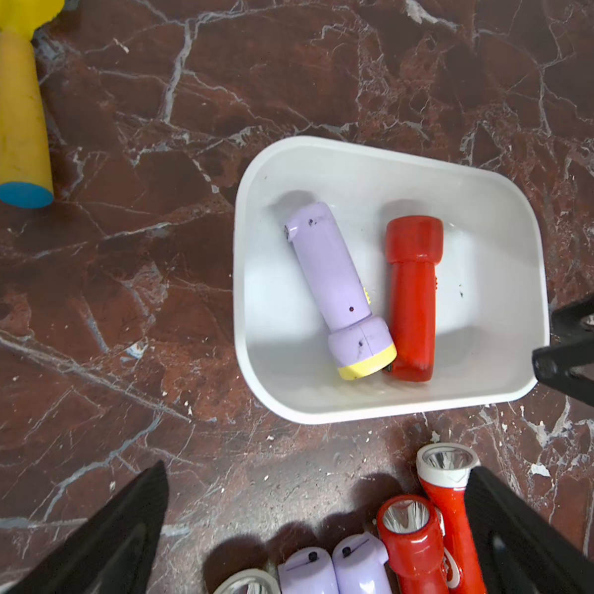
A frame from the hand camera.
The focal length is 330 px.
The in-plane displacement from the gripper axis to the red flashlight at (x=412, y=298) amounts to 3.0 inches right and 1.3 inches down.
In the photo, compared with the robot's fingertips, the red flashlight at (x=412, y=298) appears higher.
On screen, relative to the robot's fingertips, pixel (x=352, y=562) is lower.
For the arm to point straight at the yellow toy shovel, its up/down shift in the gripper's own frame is 3.4 inches up.
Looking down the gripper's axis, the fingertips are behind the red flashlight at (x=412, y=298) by 6.7 inches.
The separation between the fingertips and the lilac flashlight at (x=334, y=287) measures 6.0 inches.
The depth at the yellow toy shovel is 7.4 inches.
